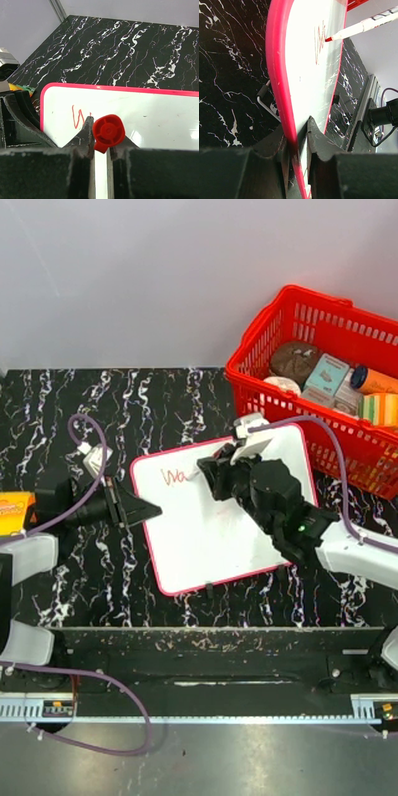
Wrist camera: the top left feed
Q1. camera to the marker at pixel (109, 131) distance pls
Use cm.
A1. 8.0 centimeters.

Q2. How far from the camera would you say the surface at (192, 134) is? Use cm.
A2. That's 18.4 centimeters.

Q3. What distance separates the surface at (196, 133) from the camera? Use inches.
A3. About 7.2 inches.

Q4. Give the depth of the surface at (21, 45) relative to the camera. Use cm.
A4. Looks like 64.9 centimeters.

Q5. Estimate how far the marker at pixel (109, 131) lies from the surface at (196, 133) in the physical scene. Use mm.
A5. Just about 150 millimeters.

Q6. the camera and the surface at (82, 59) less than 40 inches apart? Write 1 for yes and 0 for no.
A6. 1

